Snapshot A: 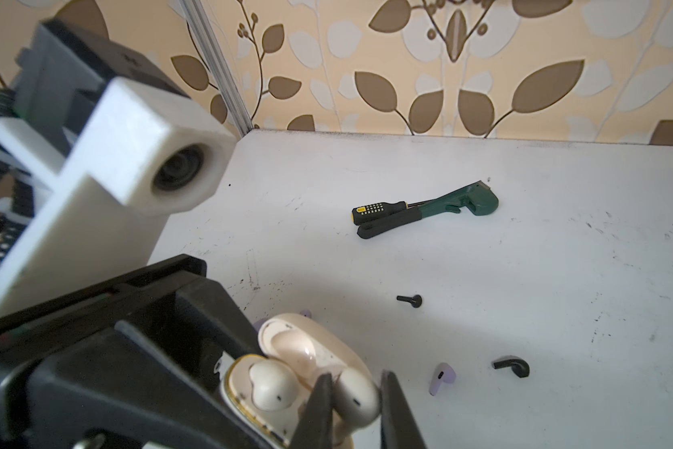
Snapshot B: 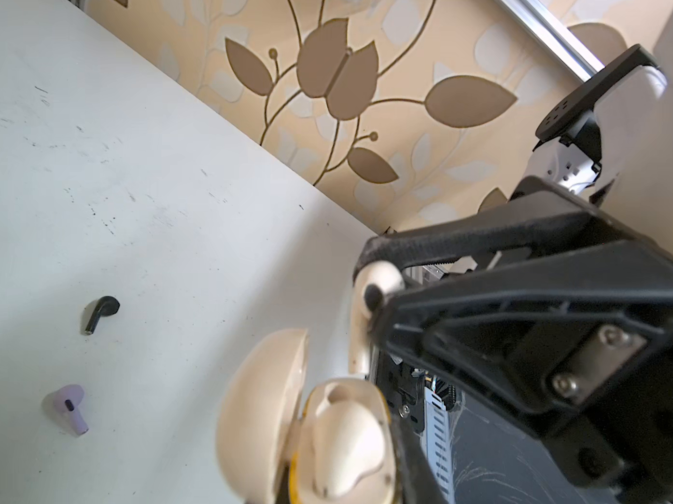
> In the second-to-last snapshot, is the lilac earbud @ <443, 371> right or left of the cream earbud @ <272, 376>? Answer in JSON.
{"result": "right"}
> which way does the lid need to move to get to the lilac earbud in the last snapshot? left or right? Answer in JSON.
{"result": "left"}
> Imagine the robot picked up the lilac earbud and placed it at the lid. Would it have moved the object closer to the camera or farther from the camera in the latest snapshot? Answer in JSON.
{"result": "closer"}
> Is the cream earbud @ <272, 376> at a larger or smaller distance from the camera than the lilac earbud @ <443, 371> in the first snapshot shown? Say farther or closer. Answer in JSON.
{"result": "closer"}
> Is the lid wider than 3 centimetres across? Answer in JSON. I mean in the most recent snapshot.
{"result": false}
